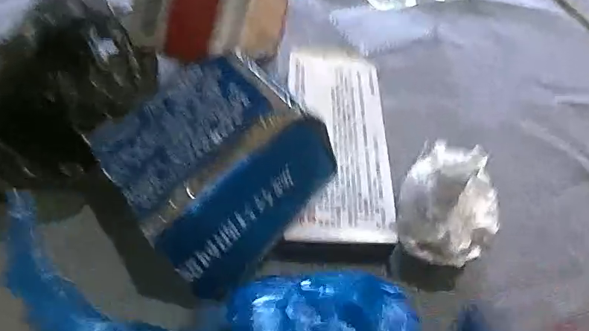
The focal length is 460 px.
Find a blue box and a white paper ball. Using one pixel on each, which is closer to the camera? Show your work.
Blue box: pixel (220, 172), depth ≈ 14.2 cm
White paper ball: pixel (447, 201), depth ≈ 16.8 cm
Comparison: 14.2 < 16.8
Closer to the camera: blue box
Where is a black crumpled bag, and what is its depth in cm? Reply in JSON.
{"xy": [49, 97], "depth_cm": 14.9}
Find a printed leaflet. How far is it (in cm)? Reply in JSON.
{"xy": [351, 142], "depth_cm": 19.7}
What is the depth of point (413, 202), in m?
0.17
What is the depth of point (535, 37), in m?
0.32
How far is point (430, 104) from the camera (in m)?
0.25
